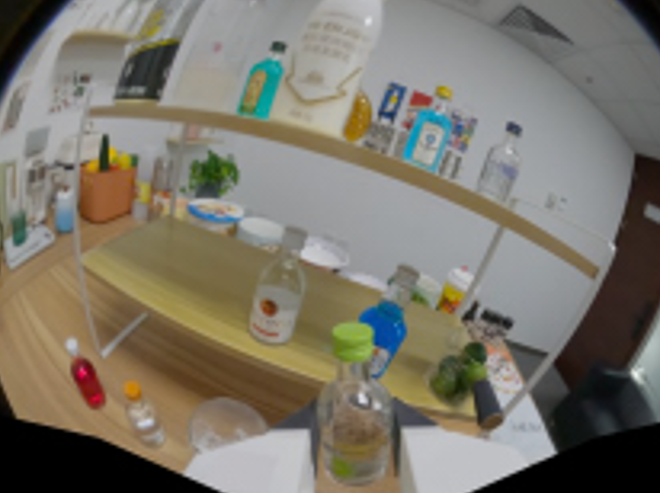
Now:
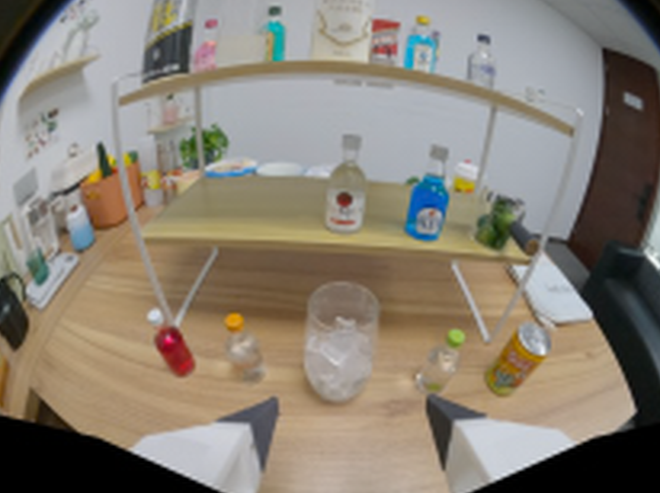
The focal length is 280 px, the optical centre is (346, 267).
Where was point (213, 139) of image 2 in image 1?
[224, 170]
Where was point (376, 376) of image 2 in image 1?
hidden
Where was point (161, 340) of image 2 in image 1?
[76, 369]
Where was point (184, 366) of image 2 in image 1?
[95, 399]
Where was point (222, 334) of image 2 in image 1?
[138, 386]
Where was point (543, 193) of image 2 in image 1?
[539, 305]
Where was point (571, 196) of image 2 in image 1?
[567, 311]
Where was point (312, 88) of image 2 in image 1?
hidden
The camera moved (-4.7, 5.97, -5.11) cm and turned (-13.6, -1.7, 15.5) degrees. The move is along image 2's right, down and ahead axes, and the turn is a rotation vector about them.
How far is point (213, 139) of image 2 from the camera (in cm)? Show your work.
Match in image 1: (224, 170)
Lens distortion: too large to triangulate
Estimated depth ≈ 121.4 cm
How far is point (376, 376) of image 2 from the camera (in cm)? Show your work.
Match in image 1: hidden, so can't triangulate
Estimated depth ≈ 33.0 cm
